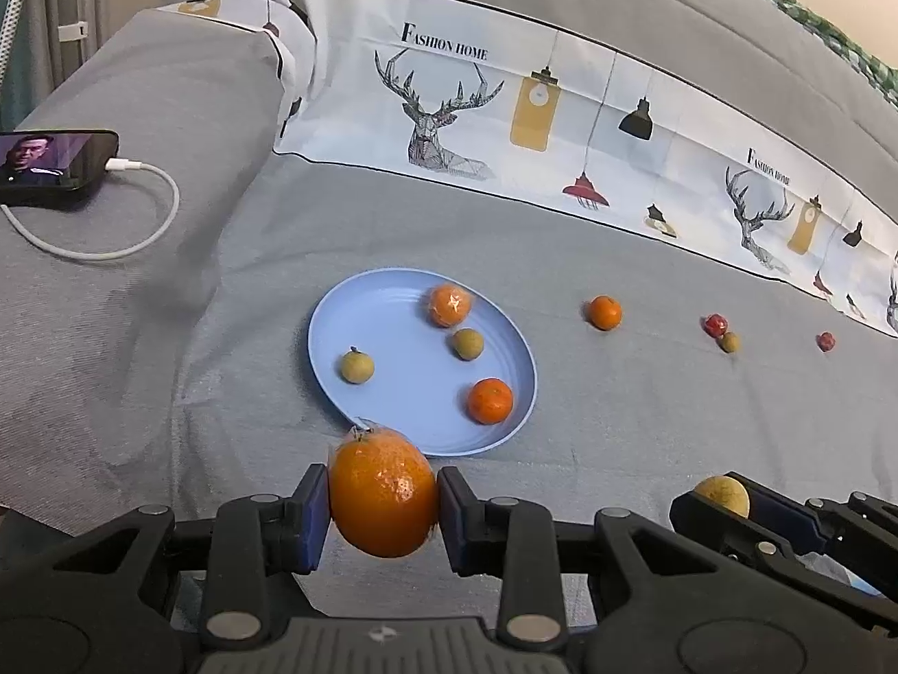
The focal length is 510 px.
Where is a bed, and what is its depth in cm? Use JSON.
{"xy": [642, 418], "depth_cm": 45.9}
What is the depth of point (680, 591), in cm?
6.2
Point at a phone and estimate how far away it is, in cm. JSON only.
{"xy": [11, 171], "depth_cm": 24.1}
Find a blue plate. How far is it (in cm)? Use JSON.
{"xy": [395, 322], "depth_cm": 46.2}
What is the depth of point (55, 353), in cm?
21.7
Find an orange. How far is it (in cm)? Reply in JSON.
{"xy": [383, 491], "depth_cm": 13.1}
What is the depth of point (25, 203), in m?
0.240
